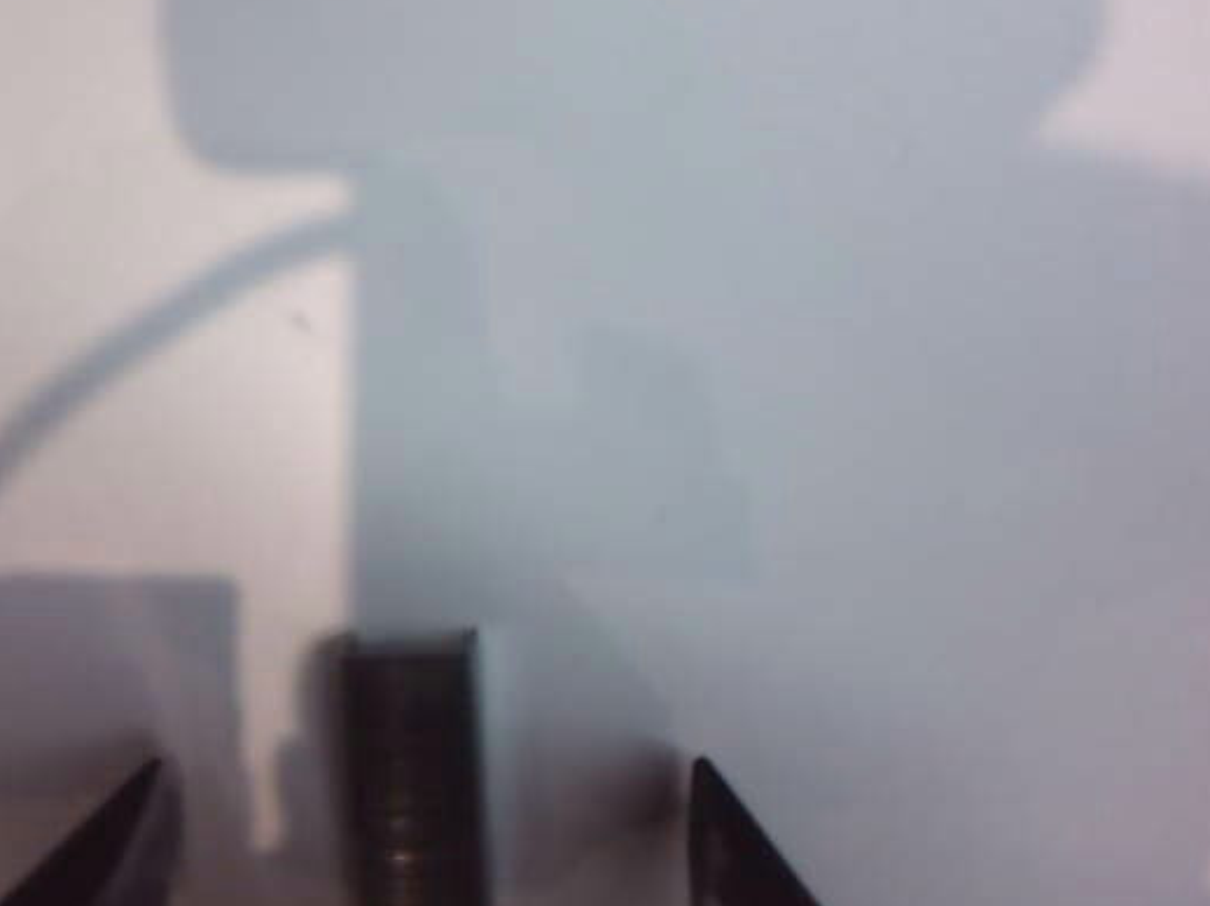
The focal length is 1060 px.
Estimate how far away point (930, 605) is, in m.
0.100
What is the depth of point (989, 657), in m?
0.100
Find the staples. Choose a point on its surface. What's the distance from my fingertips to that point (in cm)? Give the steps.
Where the fingertips would meet: at (430, 783), depth ≈ 9.6 cm
Staples: at (412, 781), depth ≈ 9.9 cm
Ahead = object depth - fingertip depth = 9.9 - 9.6 = 0.3 cm
Right of the fingertips ≈ -0.2 cm
Down from the fingertips ≈ 0.1 cm
Straight-line distance = sqrt(ahead^2 + right^2 + down^2) = sqrt(0.3^2 + (-0.2)^2 + 0.1^2) = 0.4 cm
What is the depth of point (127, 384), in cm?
10.2
